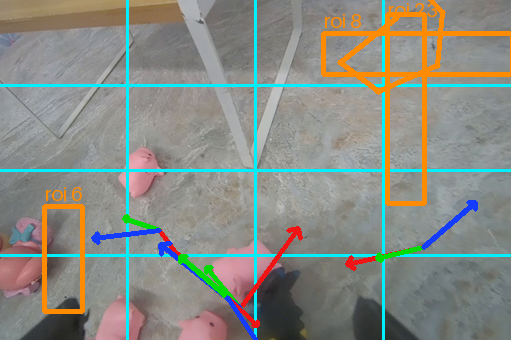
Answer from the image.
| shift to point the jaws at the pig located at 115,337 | 76 mm left; 109 mm down. |
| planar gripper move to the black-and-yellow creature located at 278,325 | 31 mm right; 69 mm down. |
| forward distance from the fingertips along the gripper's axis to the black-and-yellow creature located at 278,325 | 44 mm. |
